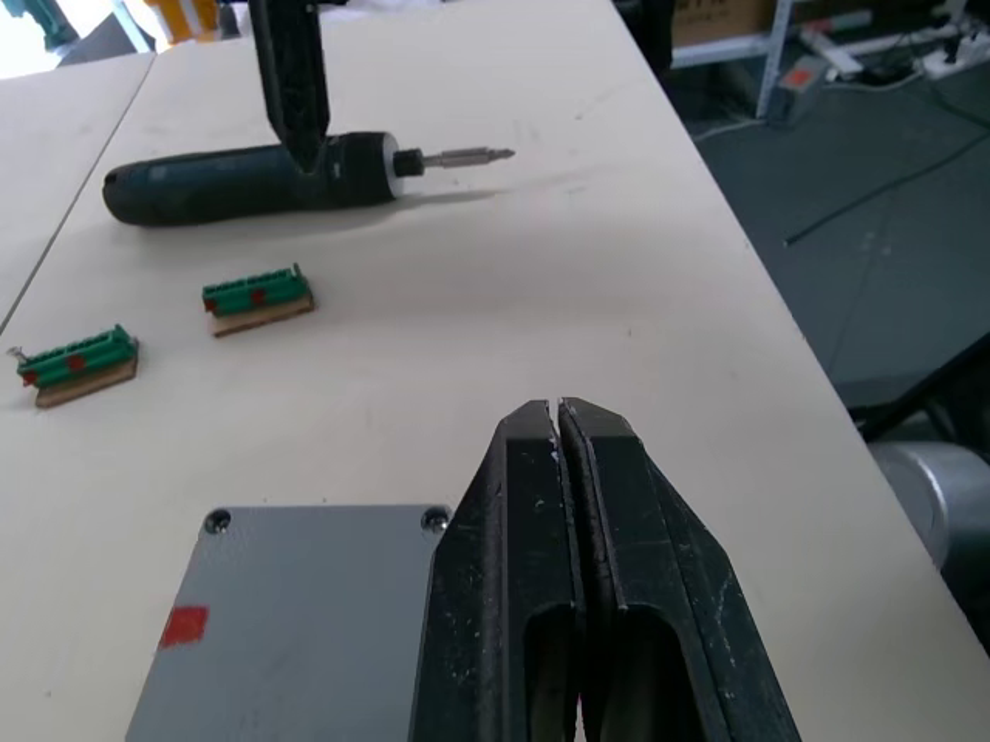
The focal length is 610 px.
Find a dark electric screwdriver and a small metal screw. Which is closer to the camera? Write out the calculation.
Dark electric screwdriver: at (208, 186), depth ~ 33.5 cm
Small metal screw: at (430, 524), depth ~ 16.0 cm
Compare the depths: 16.0 < 33.5
Closer: small metal screw
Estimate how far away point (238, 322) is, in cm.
29.2
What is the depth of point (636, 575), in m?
0.060
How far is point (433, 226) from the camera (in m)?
0.332
